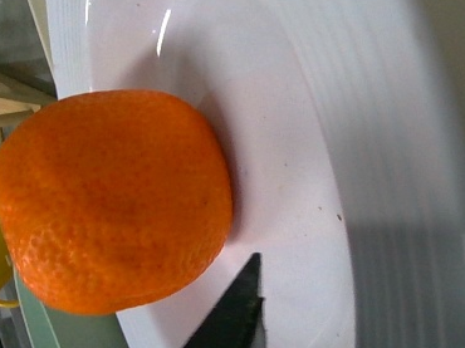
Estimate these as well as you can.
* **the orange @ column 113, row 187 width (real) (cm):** 6
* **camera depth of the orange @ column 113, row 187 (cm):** 13
